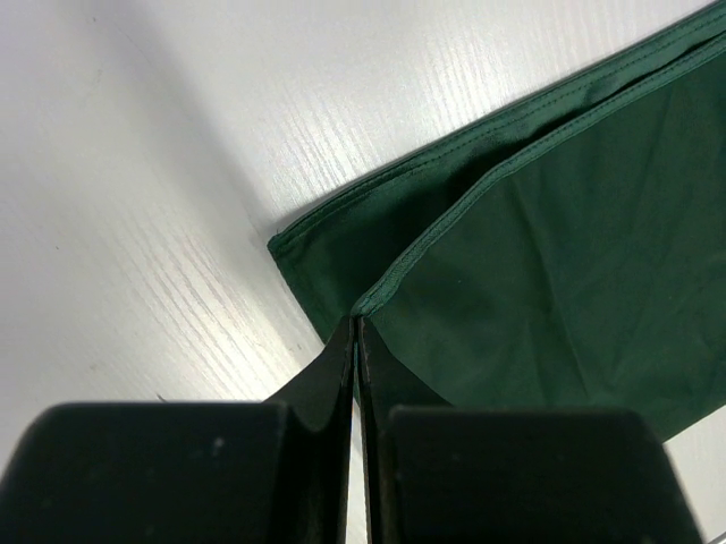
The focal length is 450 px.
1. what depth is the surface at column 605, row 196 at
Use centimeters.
22.0
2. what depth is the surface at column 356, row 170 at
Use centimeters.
18.4
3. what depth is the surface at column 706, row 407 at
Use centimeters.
30.0
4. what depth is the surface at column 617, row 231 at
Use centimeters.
23.0
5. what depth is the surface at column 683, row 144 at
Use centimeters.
22.1
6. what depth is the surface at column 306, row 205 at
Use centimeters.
18.3
